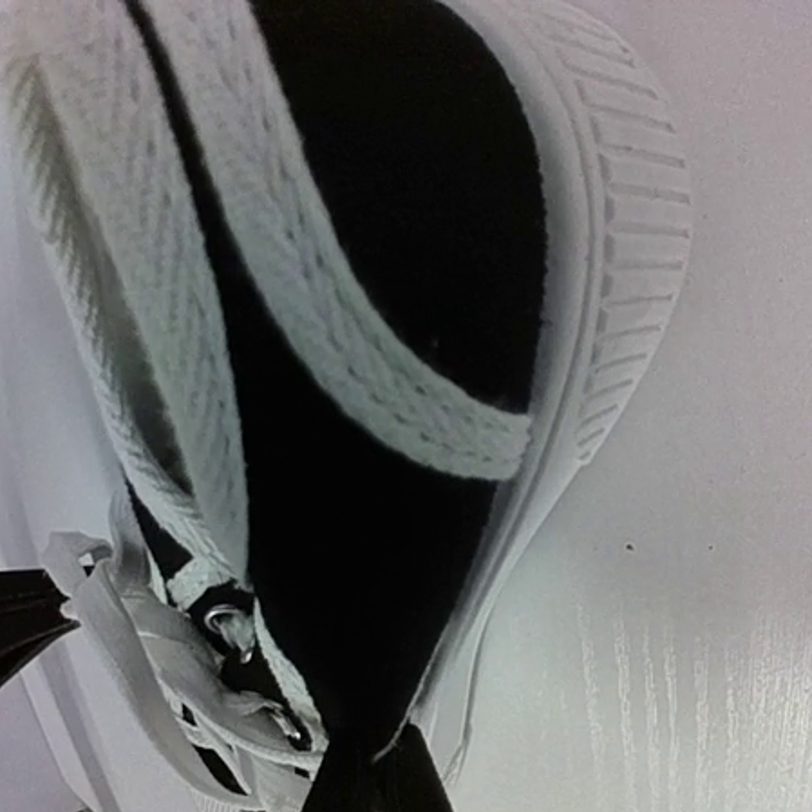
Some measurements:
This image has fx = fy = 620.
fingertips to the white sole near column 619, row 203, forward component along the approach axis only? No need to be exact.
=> 29 millimetres.
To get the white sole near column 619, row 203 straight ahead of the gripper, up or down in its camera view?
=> Up.
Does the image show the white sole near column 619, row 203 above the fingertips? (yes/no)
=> Yes.
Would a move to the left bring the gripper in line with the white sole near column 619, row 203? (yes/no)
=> No.
